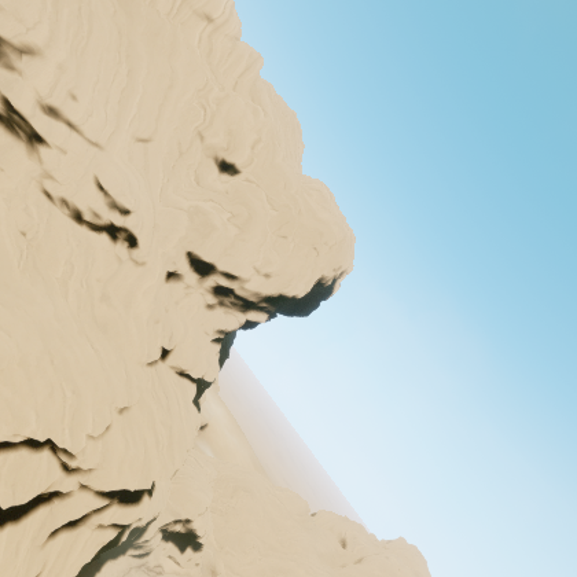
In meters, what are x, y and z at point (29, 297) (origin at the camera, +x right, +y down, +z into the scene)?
(-16.90, 0.68, 27.86)

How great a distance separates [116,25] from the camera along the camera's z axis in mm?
34264

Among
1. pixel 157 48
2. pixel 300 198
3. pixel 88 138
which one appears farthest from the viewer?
pixel 300 198

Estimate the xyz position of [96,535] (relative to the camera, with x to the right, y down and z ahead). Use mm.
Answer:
(-14333, 18394, 30014)

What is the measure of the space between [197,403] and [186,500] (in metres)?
13.6

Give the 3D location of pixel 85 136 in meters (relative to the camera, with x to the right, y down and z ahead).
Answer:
(-14.43, -10.51, 31.91)

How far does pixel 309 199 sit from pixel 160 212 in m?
15.5

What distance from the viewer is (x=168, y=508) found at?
50.7 meters

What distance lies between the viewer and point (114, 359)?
99.9 ft

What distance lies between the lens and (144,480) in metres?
29.8

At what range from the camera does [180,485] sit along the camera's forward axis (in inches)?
2076

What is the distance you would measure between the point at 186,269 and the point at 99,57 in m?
15.8

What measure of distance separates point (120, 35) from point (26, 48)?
799 cm

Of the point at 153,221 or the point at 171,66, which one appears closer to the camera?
the point at 153,221

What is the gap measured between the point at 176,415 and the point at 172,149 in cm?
2214

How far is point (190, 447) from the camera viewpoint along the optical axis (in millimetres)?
46550

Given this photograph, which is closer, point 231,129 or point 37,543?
point 37,543

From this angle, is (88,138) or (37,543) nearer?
(37,543)

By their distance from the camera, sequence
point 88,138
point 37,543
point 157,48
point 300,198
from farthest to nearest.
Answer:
point 300,198, point 157,48, point 88,138, point 37,543

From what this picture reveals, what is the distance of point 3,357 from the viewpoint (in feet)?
78.3

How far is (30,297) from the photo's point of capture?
27.9 m

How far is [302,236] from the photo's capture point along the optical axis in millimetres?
40750

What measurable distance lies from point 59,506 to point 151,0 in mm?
39785
